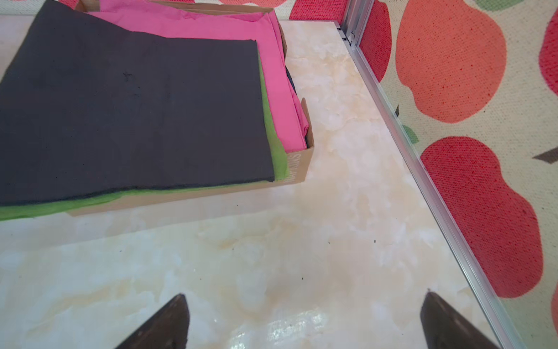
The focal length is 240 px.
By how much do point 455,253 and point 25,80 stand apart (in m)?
0.399

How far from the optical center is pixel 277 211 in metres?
0.236

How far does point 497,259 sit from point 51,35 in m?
0.486

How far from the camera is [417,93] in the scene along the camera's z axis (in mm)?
329

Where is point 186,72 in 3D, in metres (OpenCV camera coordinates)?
(-0.090, -0.094, 0.246)

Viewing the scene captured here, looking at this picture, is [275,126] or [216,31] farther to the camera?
[216,31]

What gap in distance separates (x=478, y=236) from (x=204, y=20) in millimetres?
403

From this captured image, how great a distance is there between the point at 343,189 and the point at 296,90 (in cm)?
14.3

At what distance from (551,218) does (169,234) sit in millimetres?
341

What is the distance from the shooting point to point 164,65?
0.247m

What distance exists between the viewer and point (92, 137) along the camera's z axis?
18.8 cm

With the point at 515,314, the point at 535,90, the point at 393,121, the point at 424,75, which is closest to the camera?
the point at 535,90

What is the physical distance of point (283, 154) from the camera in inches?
7.60

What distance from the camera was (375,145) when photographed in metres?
0.283

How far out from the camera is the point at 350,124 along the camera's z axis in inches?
11.62

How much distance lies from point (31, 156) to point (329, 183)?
22.8 cm

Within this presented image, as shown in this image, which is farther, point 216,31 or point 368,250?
point 216,31

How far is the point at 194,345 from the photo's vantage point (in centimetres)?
18.3

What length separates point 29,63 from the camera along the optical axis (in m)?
0.211

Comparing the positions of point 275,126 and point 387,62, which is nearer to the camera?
point 275,126

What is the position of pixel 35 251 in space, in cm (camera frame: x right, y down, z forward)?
(-18.5, 5.5, 20.8)

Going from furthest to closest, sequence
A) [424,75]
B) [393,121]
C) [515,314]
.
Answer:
[393,121], [424,75], [515,314]

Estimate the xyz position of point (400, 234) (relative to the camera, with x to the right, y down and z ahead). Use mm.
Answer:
(124, 57, 232)
